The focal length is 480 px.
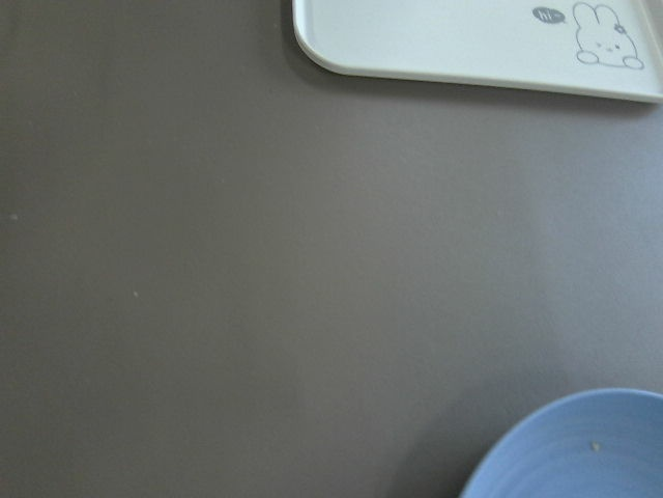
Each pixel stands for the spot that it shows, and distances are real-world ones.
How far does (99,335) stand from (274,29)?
22.0 cm

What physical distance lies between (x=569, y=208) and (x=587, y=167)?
38 mm

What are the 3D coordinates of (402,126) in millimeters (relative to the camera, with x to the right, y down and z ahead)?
(46, -82, 314)

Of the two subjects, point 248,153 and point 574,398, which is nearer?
point 574,398

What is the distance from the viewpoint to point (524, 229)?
304mm

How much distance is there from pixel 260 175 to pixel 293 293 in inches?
2.87

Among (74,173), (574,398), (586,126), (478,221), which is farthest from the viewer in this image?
(586,126)

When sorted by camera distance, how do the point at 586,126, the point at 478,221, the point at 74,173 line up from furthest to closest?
the point at 586,126
the point at 478,221
the point at 74,173

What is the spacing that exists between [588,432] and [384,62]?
253 millimetres

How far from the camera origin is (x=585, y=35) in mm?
373

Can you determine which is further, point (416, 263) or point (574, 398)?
point (416, 263)

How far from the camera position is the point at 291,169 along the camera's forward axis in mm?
288

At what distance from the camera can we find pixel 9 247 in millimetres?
243

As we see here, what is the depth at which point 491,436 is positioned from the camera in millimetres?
255

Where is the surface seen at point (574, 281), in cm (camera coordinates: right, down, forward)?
(15.0, 1.8, 29.7)

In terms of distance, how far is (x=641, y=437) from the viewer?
256mm

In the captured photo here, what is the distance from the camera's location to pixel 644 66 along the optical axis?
37.3 cm

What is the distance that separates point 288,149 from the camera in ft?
0.958

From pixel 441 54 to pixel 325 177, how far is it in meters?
0.132

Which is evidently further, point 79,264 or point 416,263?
point 416,263

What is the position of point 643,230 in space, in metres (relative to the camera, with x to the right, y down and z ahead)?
(0.208, -0.014, 0.321)

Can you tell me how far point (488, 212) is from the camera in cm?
30.3

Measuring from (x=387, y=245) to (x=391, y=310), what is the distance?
3.9 centimetres
